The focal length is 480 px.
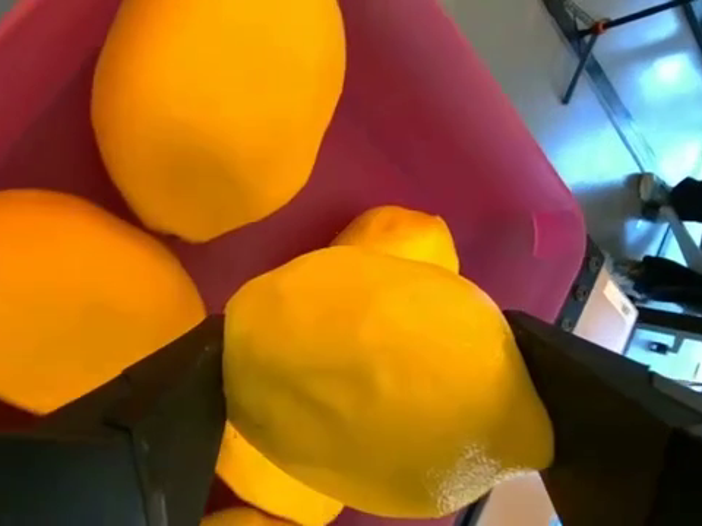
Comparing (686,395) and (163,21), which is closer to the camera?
(686,395)

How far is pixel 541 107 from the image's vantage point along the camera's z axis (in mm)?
1570

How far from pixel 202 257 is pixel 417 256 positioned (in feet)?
0.254

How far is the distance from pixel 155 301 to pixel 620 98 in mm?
2108

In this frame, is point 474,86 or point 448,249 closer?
point 474,86

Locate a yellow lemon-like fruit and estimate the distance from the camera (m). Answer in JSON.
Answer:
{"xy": [380, 382], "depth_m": 0.081}

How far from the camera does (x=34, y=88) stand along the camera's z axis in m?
0.124

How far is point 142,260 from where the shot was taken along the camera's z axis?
0.119m

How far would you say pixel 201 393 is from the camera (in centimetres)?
8.0

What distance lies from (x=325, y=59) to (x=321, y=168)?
75 millimetres

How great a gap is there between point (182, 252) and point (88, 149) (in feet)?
0.148

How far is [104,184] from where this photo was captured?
152mm

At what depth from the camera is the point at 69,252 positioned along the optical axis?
10.9 cm

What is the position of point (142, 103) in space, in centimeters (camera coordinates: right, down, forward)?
(-4.8, -3.7, 10.6)

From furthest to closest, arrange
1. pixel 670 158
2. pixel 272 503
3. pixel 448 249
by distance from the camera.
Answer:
pixel 670 158 → pixel 448 249 → pixel 272 503

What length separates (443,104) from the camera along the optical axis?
165mm

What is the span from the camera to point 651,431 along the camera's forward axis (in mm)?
65

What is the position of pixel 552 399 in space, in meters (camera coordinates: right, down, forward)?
(0.036, 0.024, 0.087)
